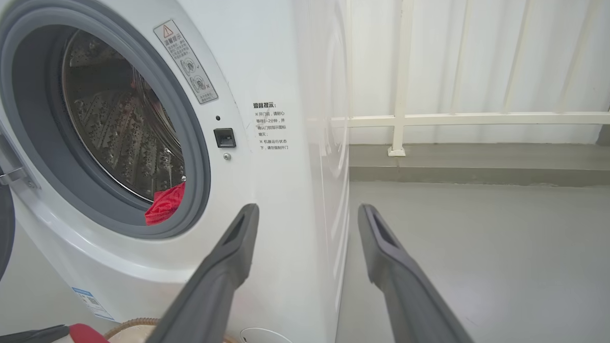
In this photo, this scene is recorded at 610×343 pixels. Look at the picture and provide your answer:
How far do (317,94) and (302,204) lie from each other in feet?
0.383

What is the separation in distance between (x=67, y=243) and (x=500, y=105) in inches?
58.14

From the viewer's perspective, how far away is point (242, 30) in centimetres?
21.0

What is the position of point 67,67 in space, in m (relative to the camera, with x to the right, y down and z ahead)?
(-0.387, -0.171, 0.395)

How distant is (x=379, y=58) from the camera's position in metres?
1.110

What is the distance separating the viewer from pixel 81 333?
255 mm

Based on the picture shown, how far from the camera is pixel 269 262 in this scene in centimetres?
32.5

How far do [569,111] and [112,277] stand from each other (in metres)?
1.602

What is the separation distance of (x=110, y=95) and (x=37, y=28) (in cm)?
36.4

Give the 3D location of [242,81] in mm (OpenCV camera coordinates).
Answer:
(-56, -80, 228)

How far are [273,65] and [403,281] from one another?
7.80 inches

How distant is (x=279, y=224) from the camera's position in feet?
0.958

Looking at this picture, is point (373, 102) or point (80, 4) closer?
point (80, 4)

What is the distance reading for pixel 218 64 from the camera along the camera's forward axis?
0.226m

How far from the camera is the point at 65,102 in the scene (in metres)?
0.412

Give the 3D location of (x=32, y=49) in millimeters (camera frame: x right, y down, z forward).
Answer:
(-359, -162, 312)

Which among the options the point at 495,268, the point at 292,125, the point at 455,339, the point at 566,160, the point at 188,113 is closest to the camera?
the point at 455,339

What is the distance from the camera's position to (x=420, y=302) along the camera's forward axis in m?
0.063

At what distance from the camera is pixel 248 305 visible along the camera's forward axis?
38.1 cm

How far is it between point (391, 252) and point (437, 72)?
4.013 ft

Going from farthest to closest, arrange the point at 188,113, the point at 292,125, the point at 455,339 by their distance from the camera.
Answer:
the point at 188,113 > the point at 292,125 > the point at 455,339

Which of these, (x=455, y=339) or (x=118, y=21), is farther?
(x=118, y=21)

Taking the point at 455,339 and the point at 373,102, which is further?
the point at 373,102
